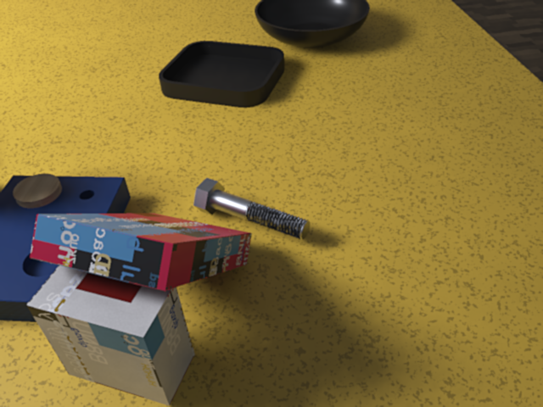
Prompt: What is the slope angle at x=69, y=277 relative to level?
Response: 0°

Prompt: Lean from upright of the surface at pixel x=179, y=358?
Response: 0°

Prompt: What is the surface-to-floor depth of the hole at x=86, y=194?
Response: 7 millimetres

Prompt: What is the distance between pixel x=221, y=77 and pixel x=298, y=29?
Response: 152 millimetres

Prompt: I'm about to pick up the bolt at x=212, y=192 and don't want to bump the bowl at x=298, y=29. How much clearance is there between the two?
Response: 253 millimetres

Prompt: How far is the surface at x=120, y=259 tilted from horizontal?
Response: 48°

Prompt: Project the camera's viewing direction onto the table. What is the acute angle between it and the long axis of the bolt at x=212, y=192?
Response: 58°

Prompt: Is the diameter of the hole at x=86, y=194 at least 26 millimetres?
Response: no

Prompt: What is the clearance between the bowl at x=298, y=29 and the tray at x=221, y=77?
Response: 16 millimetres

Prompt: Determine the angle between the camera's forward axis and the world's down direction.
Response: 48°

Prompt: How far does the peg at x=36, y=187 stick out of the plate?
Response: 6 millimetres

